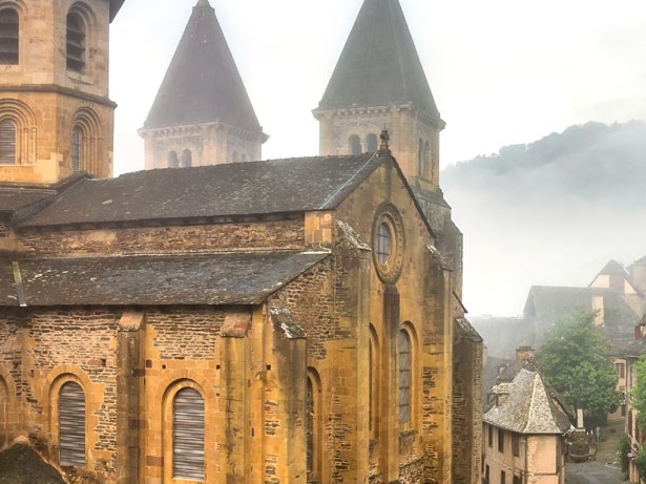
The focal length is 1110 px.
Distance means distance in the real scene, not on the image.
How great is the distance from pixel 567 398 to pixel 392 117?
20.5 meters

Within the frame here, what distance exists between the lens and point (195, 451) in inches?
933

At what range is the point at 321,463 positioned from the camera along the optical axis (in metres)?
24.8

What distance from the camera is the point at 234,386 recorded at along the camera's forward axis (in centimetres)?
2253

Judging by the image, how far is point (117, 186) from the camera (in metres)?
30.0

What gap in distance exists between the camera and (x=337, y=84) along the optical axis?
51.6 meters

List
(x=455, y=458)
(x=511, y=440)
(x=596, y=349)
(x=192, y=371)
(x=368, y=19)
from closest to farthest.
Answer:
(x=192, y=371) → (x=455, y=458) → (x=511, y=440) → (x=368, y=19) → (x=596, y=349)

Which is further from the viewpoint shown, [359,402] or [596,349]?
[596,349]

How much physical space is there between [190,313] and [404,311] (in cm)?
679

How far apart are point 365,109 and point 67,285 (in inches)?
1027

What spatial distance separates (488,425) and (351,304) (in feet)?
73.6

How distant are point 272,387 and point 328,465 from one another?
3.46 m

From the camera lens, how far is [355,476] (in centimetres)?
2482

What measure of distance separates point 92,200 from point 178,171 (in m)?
2.35

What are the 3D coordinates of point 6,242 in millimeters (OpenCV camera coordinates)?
(-8202, 20, 29509)

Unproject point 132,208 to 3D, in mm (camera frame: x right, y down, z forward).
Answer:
(-4687, -820, 27942)

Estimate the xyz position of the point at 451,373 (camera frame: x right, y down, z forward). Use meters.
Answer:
(3.49, 3.56, 29.67)

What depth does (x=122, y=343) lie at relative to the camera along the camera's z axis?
23818 mm

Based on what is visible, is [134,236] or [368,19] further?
[368,19]

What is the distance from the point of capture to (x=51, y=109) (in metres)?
31.8

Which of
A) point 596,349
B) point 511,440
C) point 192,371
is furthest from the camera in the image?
point 596,349

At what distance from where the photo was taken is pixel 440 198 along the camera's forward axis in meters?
52.0
